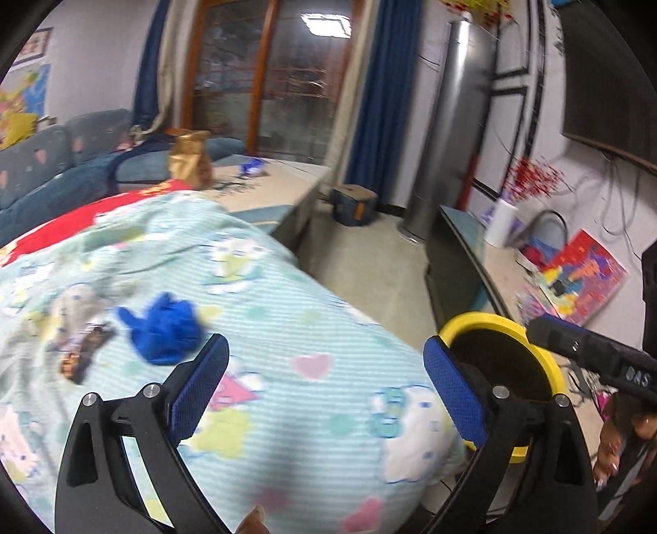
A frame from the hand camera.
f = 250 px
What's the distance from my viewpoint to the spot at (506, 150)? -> 112.5 cm.
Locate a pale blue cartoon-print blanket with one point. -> (288, 329)
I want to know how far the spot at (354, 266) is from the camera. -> 140.0 cm.
